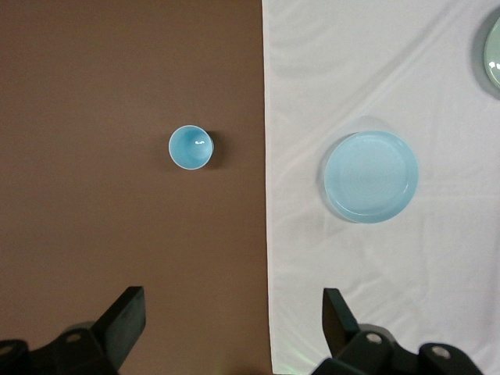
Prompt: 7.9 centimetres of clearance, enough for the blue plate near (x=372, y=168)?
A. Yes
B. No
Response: B.

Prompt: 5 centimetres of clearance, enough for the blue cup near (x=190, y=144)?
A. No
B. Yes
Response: A.

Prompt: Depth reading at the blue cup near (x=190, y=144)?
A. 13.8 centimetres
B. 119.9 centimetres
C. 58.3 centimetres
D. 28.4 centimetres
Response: C.

